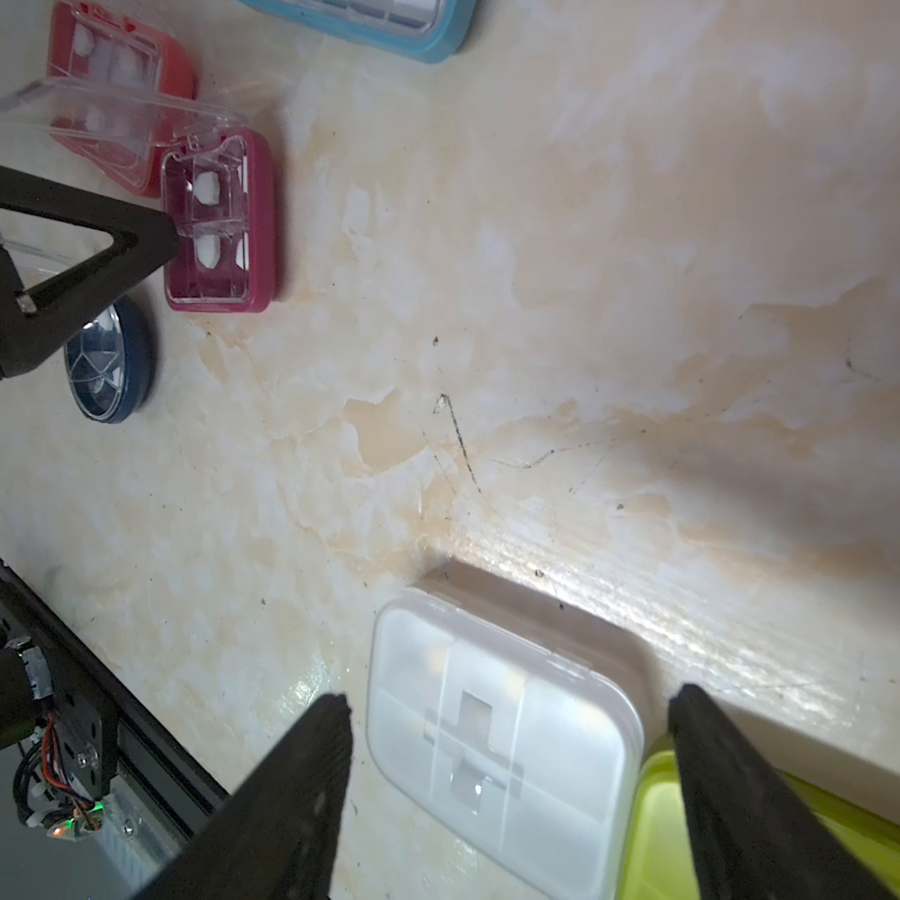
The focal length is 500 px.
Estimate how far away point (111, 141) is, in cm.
26.7
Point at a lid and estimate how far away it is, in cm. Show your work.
Location: (505, 736)
Endpoints: (369, 687), (629, 810)
Size in the image = √((629 - 369)² + (810 - 687)²) = 288 px
Physical size ≈ 9.7 cm
Distance from the camera = focal length × physical size / size in the image = 500 × 9.7 / 288 = 16.8 cm
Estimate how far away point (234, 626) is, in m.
0.26
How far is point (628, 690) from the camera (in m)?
0.15
